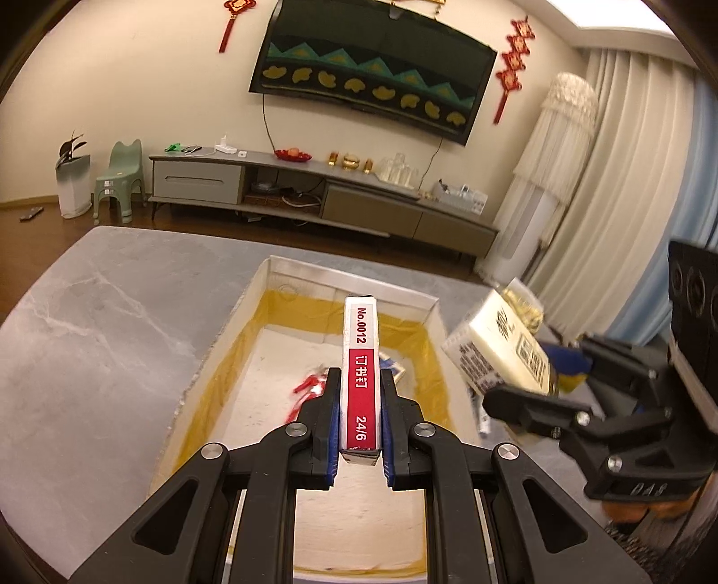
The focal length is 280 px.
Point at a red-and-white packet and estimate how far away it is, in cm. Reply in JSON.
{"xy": [360, 414], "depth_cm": 9.0}
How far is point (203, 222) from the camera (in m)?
1.491
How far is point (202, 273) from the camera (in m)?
0.441
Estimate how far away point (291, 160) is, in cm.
143.6
